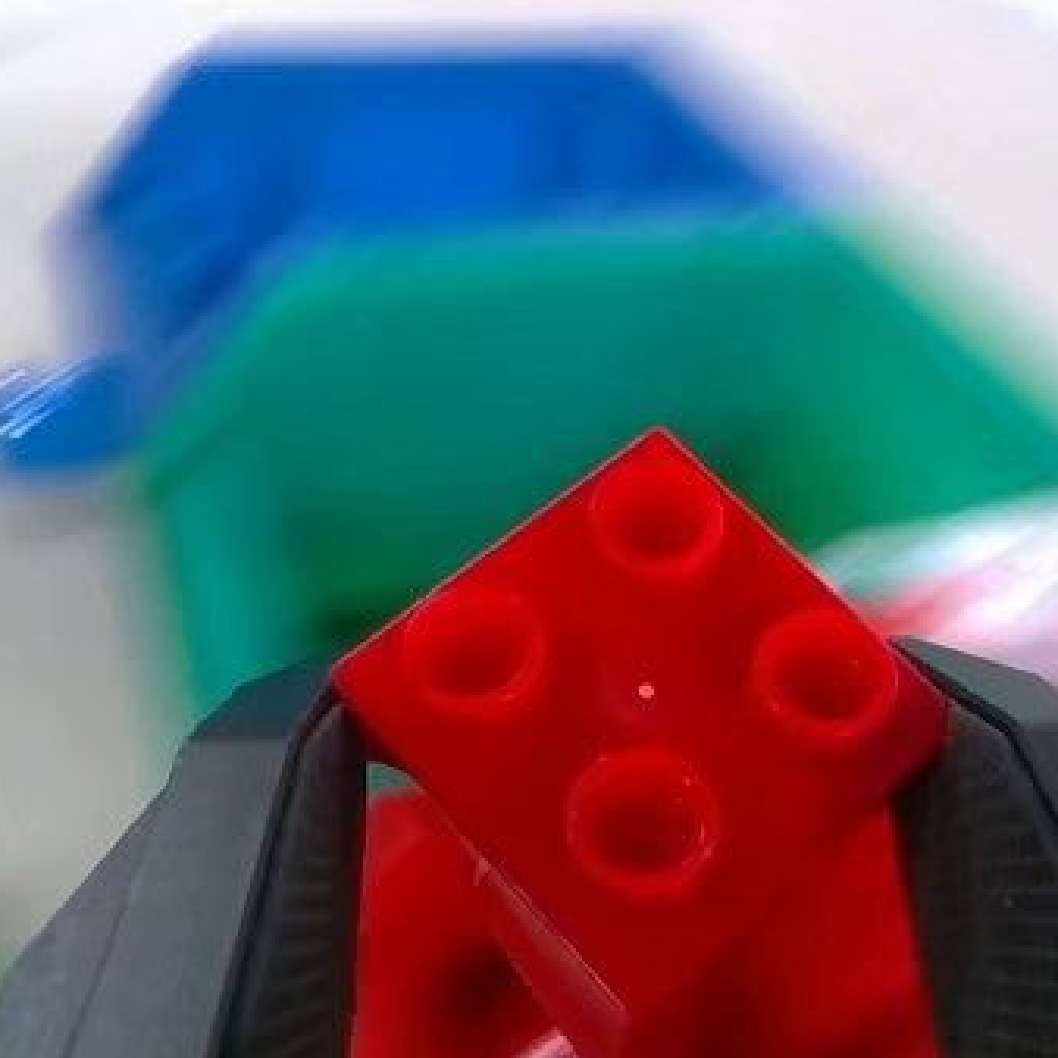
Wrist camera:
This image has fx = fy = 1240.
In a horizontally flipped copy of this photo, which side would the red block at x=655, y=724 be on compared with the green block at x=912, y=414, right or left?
right
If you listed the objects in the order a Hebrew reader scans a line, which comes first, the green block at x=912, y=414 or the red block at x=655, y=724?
the green block
